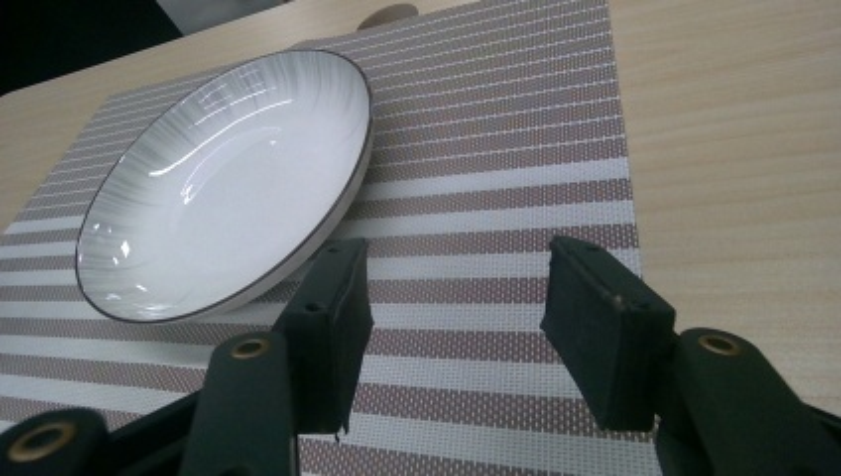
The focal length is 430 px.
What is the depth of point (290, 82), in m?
0.278
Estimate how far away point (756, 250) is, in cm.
15.0
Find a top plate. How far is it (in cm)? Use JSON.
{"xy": [227, 193], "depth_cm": 26.5}
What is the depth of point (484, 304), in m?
0.173
